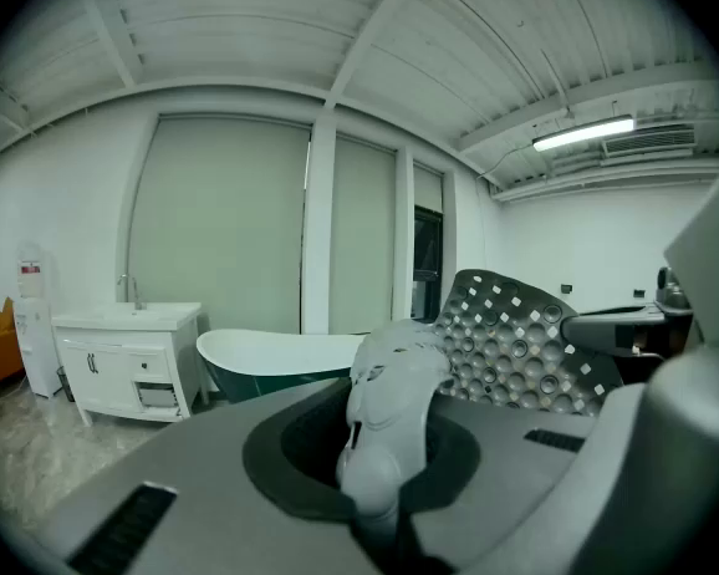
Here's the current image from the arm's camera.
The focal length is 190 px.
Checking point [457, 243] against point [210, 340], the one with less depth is point [210, 340].
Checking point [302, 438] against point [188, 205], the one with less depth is point [302, 438].
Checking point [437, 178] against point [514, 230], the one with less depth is point [437, 178].
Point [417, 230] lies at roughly 2.27 metres from the camera.
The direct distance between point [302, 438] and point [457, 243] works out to 2.62 metres.
